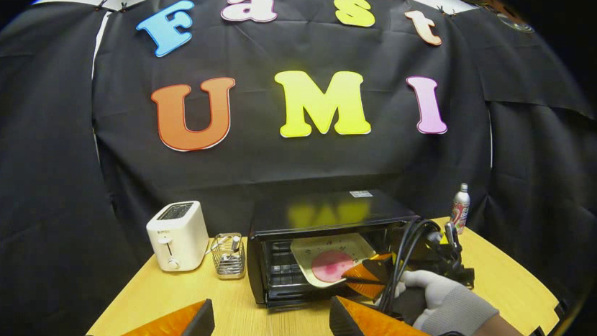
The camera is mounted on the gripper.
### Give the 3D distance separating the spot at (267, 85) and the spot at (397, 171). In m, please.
0.627 m

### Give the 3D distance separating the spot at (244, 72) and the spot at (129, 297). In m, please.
0.896 m

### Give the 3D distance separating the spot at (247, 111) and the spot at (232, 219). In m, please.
0.453 m

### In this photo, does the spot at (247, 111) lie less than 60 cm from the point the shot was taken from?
no

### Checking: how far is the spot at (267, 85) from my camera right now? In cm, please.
80.9 cm

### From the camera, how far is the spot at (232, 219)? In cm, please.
80.6 cm

